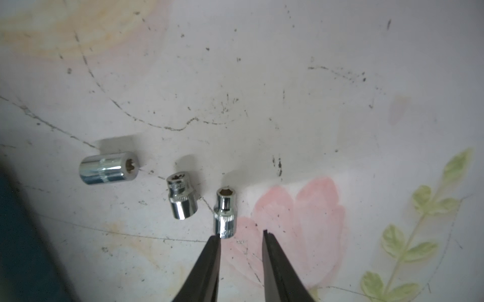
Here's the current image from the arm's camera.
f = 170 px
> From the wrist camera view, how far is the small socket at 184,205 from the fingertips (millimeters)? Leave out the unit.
42
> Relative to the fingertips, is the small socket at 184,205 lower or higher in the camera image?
higher
